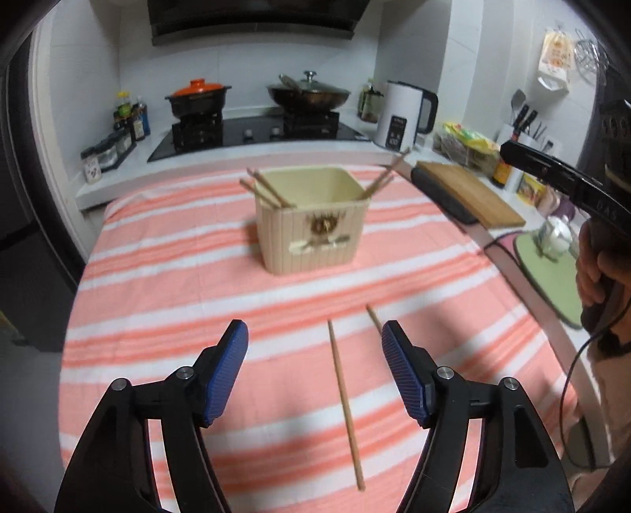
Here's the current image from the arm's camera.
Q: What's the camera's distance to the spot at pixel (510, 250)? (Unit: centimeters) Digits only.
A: 39.3
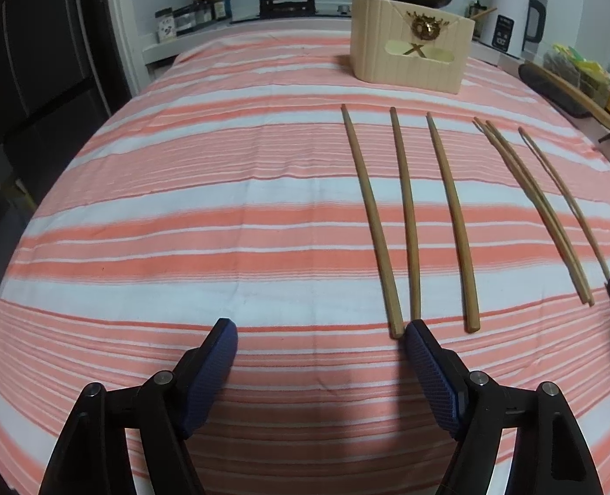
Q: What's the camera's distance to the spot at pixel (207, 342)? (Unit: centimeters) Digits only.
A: 9.2
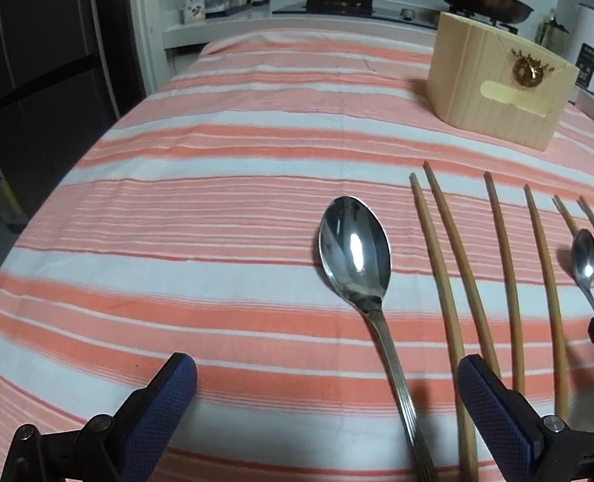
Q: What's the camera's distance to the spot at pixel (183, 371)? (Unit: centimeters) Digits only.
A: 10.0
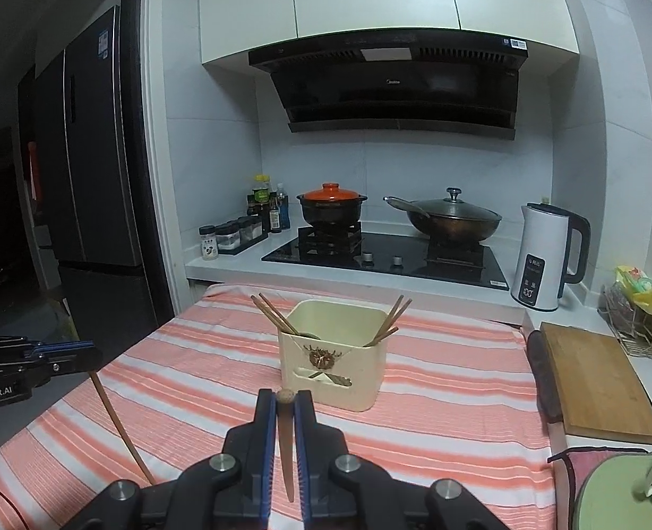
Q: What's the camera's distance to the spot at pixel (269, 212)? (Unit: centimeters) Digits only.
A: 136.9
